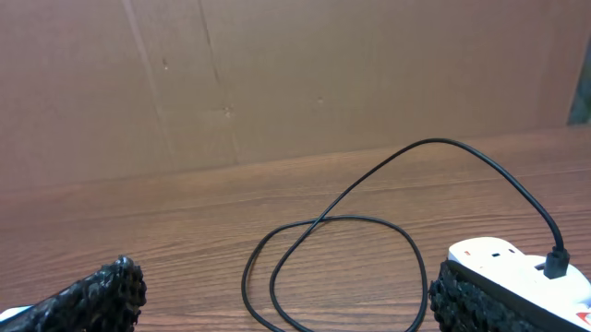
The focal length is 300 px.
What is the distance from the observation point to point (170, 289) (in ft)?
1.166

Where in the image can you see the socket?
[503, 256]

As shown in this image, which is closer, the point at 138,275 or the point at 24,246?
the point at 138,275

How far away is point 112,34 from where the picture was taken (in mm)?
568

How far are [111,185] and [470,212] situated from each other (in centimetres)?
69.5

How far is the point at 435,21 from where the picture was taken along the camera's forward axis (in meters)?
0.525

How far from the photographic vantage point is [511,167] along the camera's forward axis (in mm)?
482

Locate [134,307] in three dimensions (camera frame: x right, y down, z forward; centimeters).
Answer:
(-4.7, 4.3, 8.9)

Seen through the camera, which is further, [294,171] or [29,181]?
[29,181]

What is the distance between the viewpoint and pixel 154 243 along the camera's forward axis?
443mm

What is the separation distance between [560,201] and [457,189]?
0.120 m

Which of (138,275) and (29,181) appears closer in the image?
(138,275)

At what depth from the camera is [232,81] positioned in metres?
0.591

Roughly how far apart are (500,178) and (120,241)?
0.597 metres

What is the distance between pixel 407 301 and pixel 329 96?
1.323 feet

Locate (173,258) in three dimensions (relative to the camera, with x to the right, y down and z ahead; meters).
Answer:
(-0.162, 0.127, 0.404)

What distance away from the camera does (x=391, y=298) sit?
0.300 meters

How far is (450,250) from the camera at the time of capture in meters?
0.314
